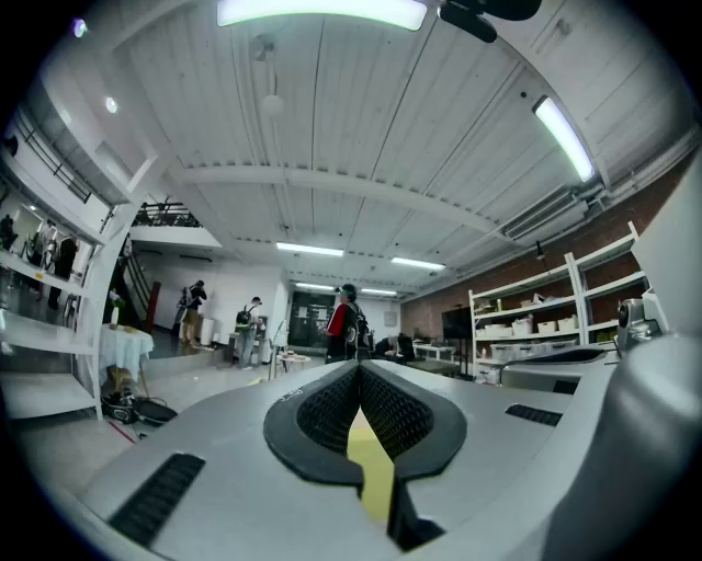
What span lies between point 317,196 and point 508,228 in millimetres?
3171

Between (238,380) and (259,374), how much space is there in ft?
2.08

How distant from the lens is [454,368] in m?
1.99

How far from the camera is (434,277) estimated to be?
16.299 ft

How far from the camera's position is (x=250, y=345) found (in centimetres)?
327.6

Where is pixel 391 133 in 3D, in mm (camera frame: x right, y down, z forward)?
(334, -1423, 1296)

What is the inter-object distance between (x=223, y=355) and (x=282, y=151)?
437.7 cm

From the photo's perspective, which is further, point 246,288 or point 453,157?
point 246,288

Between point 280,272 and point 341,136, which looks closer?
point 341,136

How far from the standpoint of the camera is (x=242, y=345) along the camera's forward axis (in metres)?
3.17

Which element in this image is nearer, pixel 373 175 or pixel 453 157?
pixel 453 157

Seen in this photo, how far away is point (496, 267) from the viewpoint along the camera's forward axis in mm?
3262

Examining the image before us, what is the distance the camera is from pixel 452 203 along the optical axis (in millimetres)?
2094

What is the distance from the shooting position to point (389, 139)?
1369 millimetres

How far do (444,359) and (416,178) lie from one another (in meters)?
4.26

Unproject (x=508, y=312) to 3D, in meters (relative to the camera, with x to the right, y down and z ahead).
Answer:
(2.625, 0.595, 2.257)

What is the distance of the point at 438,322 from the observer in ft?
15.28

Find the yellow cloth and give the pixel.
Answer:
[373,466]
